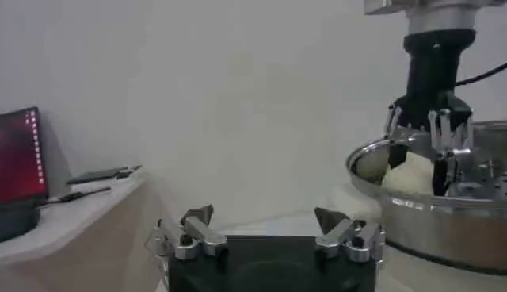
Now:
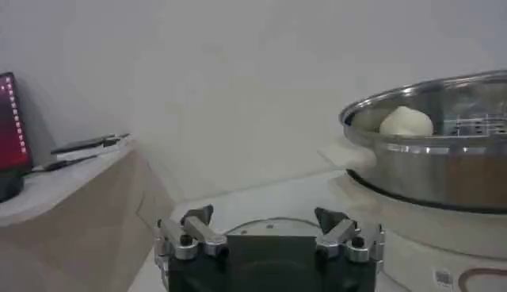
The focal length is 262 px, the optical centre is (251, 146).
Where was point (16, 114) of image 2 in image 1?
[37, 146]
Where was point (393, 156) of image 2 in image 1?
[398, 210]
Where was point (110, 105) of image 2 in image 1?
[125, 139]
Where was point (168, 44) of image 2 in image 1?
[183, 83]
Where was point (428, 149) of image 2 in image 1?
[432, 207]
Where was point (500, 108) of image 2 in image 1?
[504, 156]
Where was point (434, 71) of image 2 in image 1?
hidden
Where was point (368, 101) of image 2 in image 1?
[373, 146]
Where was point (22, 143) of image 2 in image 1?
[40, 173]
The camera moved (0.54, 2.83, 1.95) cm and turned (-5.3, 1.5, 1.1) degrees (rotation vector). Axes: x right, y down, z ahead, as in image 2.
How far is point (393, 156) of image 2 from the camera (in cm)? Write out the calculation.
Match in image 1: (398, 210)
Lens distortion: small
Corrected for the turn = (398, 210) rotated by (5.3, -1.5, -1.1) degrees = (388, 181)
Parallax in y = 181 - 156 = 25 px
Pixels from centre = 181 - 146 = 35 px
Depth = (focal length * move down - pixels from centre * move ahead) / parallax = (262 * 2.83 - 35 * 1.95) / 25 = (741.46 - 68.25) / 25 = 673.21 / 25 = 26.9 cm
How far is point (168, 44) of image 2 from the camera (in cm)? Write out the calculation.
Match in image 1: (183, 83)
Lens distortion: small
Corrected for the turn = (183, 83) rotated by (5.3, -1.5, -1.1) degrees = (172, 58)
Parallax in y = 58 - 44 = 14 px
Pixels from centre = 58 - 146 = -88 px
Depth = (focal length * move down - pixels from centre * move ahead) / parallax = (262 * 2.83 - (-88) * 1.95) / 14 = (741.46 - (-171.6)) / 14 = 913.06 / 14 = 65.2 cm
